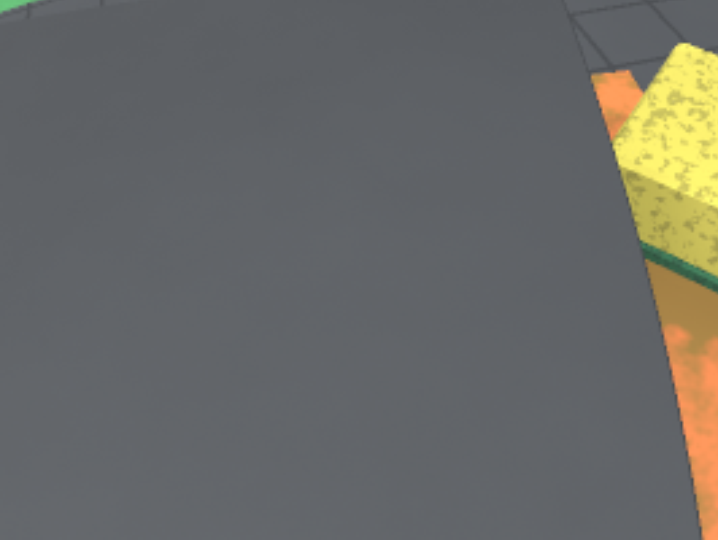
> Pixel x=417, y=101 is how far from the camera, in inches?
8.0 inches
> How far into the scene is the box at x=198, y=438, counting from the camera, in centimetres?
14.8 centimetres
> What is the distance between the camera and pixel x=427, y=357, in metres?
0.155 metres
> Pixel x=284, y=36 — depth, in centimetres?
22.8 centimetres
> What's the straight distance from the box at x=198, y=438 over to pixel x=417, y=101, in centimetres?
10.2 centimetres
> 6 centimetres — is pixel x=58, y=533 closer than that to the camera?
No
